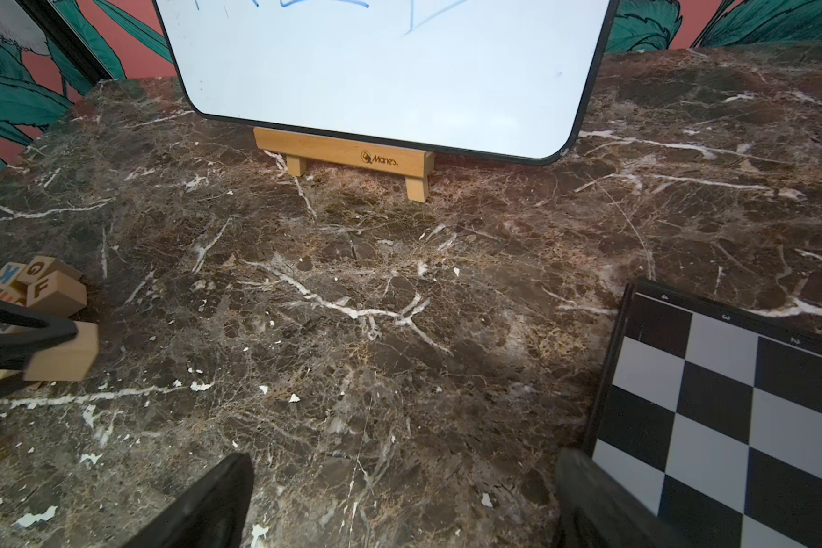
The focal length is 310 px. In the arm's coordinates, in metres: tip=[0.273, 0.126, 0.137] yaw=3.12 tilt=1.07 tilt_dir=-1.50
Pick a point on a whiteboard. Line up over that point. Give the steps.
Whiteboard: pixel (460, 76)
Where the gripper would land: (432, 494)
Error right in the picture ≈ 0.042 m
Error up in the picture ≈ 0.257 m
Picture right, in the arm's axes = (cos(yaw), sin(yaw)) = (cos(3.12), sin(3.12)) = (-1.000, 0.022)
Picture up, in the arm's axes = (-sin(yaw), cos(yaw)) = (-0.022, -1.000)
Move = error right × picture right + error up × picture up = 0.042 × (-1.000, 0.022) + 0.257 × (-0.022, -1.000) = (-0.048, -0.256) m
New position = tip + move = (0.273, 0.126) + (-0.048, -0.256) = (0.225, -0.130) m
Length of the move = √((-0.048)² + (-0.256)²) = 0.260 m
Lined up before the move (within 0.02 m)? 0.260 ≥ 0.02, so no
